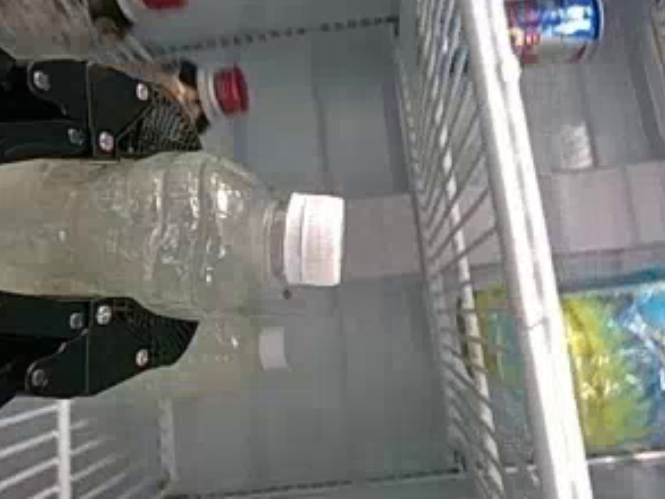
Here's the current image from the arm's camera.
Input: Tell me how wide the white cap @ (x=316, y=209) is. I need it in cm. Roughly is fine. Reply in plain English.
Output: Width-wise, the white cap @ (x=316, y=209) comes in at 2cm.
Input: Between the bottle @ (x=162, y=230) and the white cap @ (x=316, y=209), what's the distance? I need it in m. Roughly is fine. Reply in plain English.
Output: The real-world distance between the bottle @ (x=162, y=230) and the white cap @ (x=316, y=209) is approximately 0.05m.
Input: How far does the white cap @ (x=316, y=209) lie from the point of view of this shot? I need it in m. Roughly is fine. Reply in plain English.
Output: The z-distance from the camera to the white cap @ (x=316, y=209) is 0.15m.
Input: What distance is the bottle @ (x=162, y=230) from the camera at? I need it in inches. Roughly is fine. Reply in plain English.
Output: The distance between the lens and the bottle @ (x=162, y=230) is 6in.
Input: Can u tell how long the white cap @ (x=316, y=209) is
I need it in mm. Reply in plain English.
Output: At its longest, the white cap @ (x=316, y=209) measures roughly 28mm.
